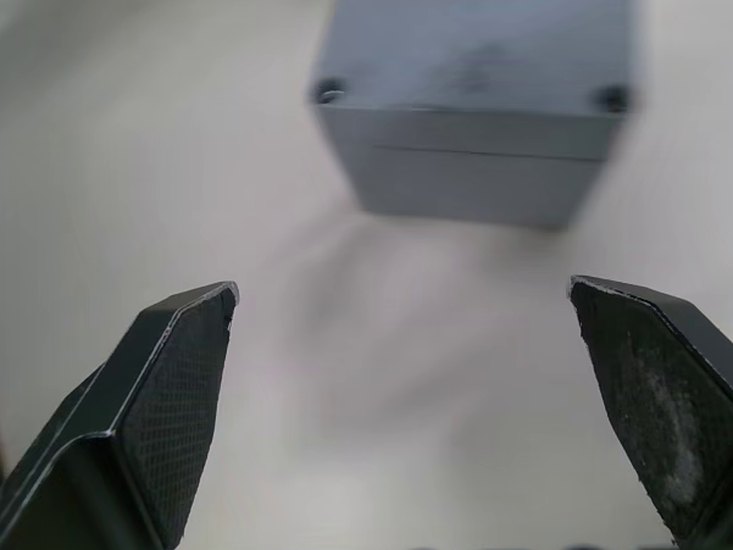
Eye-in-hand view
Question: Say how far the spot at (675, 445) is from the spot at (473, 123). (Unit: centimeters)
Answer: I'd say 7.7 centimeters.

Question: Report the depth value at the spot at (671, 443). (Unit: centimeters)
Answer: 6.9 centimeters or so.

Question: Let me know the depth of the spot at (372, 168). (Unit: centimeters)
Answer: I'd estimate 14.1 centimeters.

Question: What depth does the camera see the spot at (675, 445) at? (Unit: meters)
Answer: The spot at (675, 445) sits about 0.068 meters away.

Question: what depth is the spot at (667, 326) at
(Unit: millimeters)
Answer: Its depth is about 70 millimeters.

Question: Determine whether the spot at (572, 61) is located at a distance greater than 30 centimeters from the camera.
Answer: no

